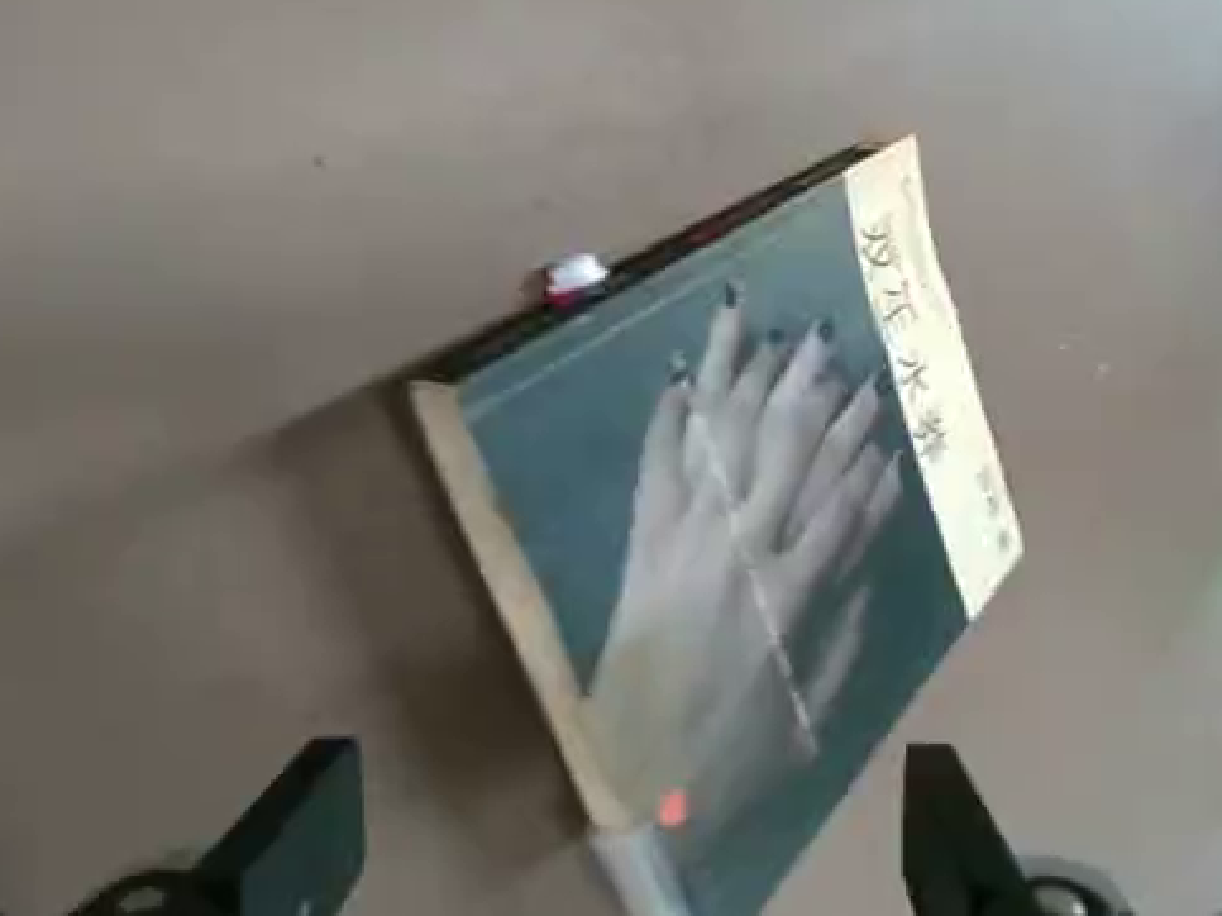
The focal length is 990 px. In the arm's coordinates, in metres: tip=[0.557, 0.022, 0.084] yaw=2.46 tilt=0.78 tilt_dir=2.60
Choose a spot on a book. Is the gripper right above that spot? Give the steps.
Book: at (722, 479)
Where the gripper would land: (388, 665)
Error right in the picture ≈ 0.077 m
Error up in the picture ≈ 0.040 m
Picture right, in the arm's axes = (cos(yaw), sin(yaw)) = (cos(2.46), sin(2.46)) = (-0.777, 0.630)
Picture up, in the arm's axes = (-sin(yaw), cos(yaw)) = (-0.630, -0.777)
Move = error right × picture right + error up × picture up = 0.077 × (-0.777, 0.630) + 0.040 × (-0.630, -0.777) = (-0.085, 0.017) m
Goal = tip + move = (0.557, 0.022) + (-0.085, 0.017) = (0.472, 0.039) m
Length of the move = √((-0.085)² + 0.017²) = 0.087 m
Lined up (within 0.02 m)? 0.087 ≥ 0.02, so no
